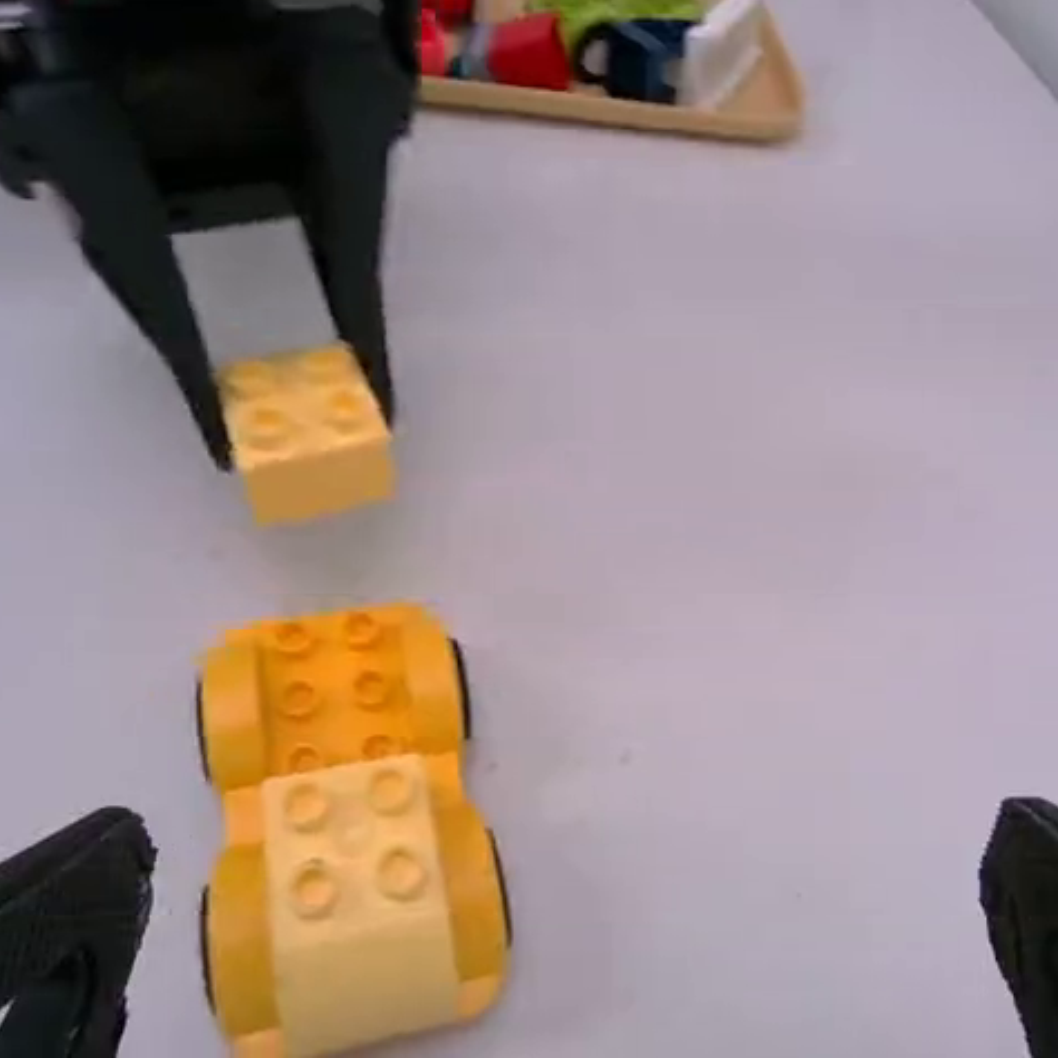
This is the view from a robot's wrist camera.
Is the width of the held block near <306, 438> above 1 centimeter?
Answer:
Yes.
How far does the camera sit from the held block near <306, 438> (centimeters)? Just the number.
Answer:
18.3
